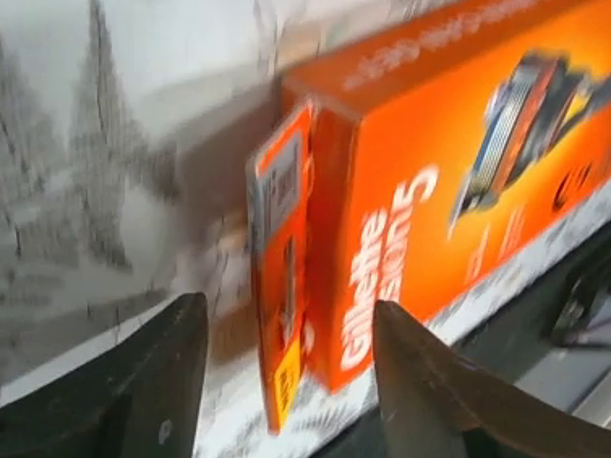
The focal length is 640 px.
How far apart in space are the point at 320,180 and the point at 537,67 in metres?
0.071

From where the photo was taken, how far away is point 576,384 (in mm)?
752

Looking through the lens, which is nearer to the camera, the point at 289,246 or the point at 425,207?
the point at 289,246

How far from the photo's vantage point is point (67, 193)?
0.118 m

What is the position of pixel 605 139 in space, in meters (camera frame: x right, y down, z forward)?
(0.112, -0.033, 0.238)

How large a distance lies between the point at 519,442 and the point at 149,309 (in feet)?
0.346

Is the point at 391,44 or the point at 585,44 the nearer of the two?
the point at 391,44

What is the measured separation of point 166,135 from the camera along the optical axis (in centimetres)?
12.6

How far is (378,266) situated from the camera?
0.168 metres

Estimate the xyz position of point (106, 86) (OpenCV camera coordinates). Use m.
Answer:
(-0.035, -0.025, 0.111)

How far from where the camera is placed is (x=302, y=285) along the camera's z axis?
0.531ft

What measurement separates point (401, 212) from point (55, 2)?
0.094 m

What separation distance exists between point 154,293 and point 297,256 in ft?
0.115

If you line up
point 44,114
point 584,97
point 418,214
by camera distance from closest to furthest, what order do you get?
point 44,114, point 418,214, point 584,97

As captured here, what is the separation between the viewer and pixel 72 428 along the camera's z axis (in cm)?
7.2

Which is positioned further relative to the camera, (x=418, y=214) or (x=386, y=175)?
(x=418, y=214)

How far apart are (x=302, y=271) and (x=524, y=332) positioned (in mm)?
315

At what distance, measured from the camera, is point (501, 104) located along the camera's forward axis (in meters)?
0.166

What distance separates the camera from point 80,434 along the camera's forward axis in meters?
0.069

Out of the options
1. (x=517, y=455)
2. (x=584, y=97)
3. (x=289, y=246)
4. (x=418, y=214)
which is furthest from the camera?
(x=584, y=97)

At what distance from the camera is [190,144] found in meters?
0.132

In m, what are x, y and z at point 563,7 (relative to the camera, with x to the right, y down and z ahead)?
(0.067, -0.057, 0.165)

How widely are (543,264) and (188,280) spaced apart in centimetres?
26.6
